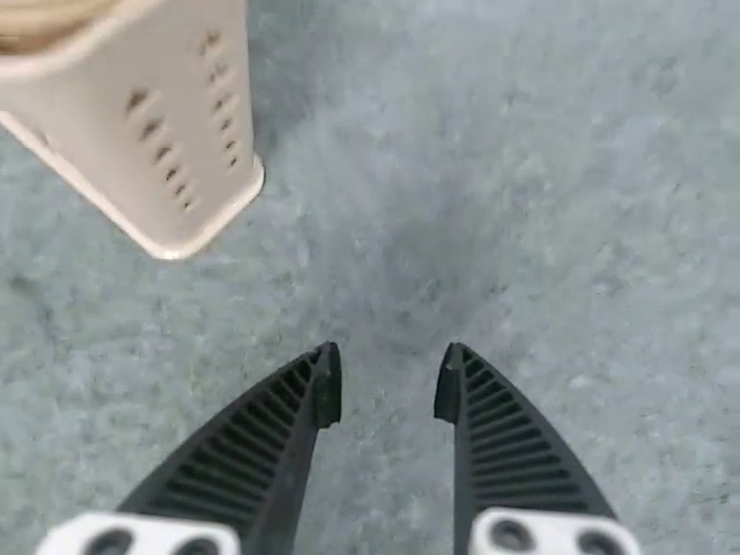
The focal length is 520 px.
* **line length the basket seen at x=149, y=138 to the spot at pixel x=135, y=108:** 1.7 cm.
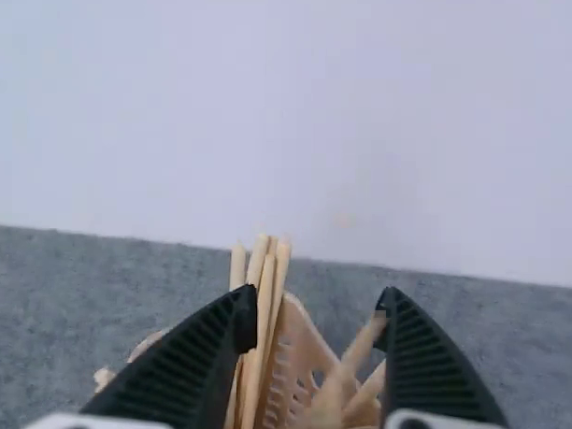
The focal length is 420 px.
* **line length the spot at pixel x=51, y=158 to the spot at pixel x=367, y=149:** 26.7 cm.
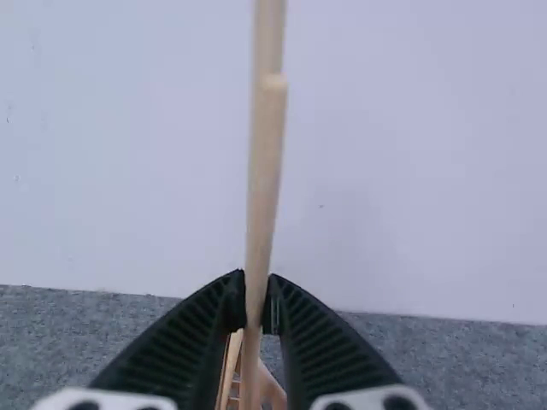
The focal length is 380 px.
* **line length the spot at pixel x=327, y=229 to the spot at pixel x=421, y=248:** 9.8 cm.
